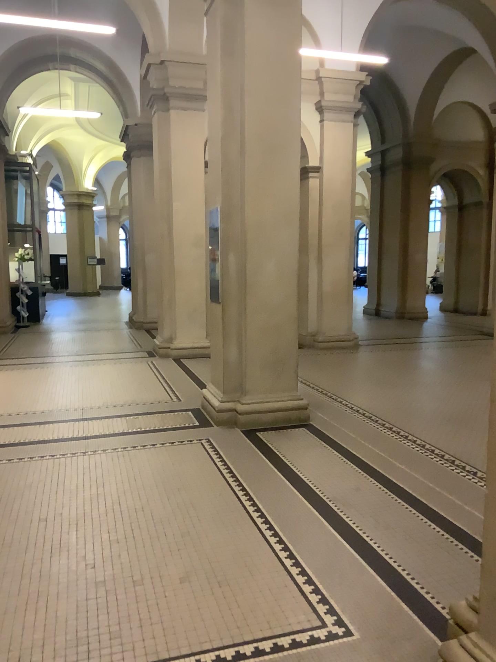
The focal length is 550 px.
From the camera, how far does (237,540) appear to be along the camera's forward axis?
119 inches

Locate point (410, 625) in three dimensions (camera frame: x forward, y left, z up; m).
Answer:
(2.32, -0.69, -1.28)

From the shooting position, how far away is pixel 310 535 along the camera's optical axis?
10.1 ft

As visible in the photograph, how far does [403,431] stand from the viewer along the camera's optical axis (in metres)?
4.86

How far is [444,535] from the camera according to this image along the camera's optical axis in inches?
122

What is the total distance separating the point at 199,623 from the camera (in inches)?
91.9

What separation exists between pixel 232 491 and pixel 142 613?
1325mm

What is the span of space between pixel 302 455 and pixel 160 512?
140cm

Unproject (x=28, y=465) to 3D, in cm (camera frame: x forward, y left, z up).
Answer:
(415, 165, -107)

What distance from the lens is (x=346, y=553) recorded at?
2.89 metres

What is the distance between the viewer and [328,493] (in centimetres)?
363

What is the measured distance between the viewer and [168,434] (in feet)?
15.9

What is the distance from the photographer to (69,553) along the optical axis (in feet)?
9.47

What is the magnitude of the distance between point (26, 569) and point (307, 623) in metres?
1.43

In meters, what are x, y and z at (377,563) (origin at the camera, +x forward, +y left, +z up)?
(2.80, -0.67, -1.22)
